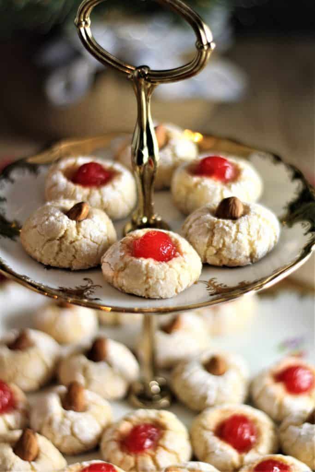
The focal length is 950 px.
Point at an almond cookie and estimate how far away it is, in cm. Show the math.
Pixel: (151, 264)
Opposite edges: (101, 262), (201, 264)
Apparent span = √((201 − 101)² + (264 − 262)²) = 100 px
True span ≈ 4.2 cm
Distance = focal length × true span ÷ apparent span = 950 × 4.2 ÷ 100 = 39.9 cm
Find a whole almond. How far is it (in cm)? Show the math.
Pixel: (26, 446)
Opposite edges: (26, 461), (28, 428)
Apparent span = √((28 − 26)² + (461 − 428)²) = 33 px
True span ≈ 1.5 cm
Distance = focal length × true span ÷ apparent span = 950 × 1.5 ÷ 33 = 43.2 cm
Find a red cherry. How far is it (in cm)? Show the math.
Pixel: (154, 247)
Opposite edges: (133, 244), (176, 249)
Apparent span = √((176 − 133)² + (249 − 244)²) = 43 px
True span ≈ 1.9 cm
Distance = focal length × true span ÷ apparent span = 950 × 1.9 ÷ 43 = 42.0 cm
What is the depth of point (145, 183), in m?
0.42
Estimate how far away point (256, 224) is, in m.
0.42
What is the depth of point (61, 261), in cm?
41.0
